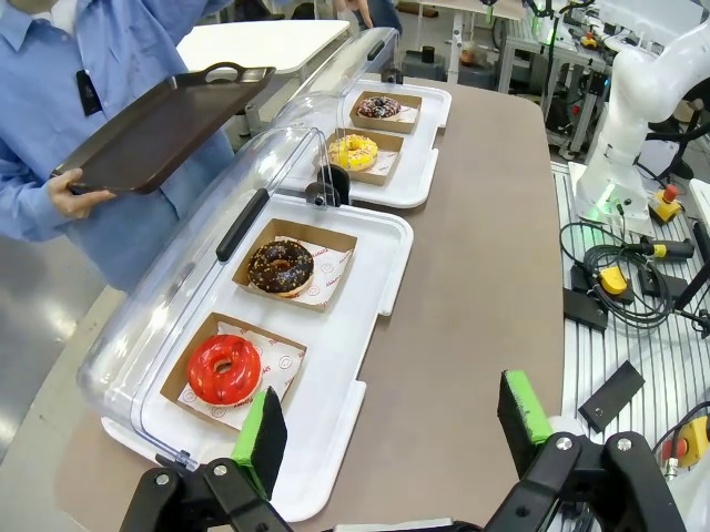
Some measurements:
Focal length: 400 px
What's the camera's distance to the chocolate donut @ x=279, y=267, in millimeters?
approximately 544 millimeters

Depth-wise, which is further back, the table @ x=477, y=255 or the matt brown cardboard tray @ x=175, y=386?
the table

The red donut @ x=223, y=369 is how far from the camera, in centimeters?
approximately 45.2 centimeters

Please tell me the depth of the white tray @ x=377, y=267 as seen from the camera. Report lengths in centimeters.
approximately 57.4 centimeters

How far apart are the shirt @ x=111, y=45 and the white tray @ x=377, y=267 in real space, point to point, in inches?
approximately 20.8 inches

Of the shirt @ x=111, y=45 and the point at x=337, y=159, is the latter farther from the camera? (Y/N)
Y

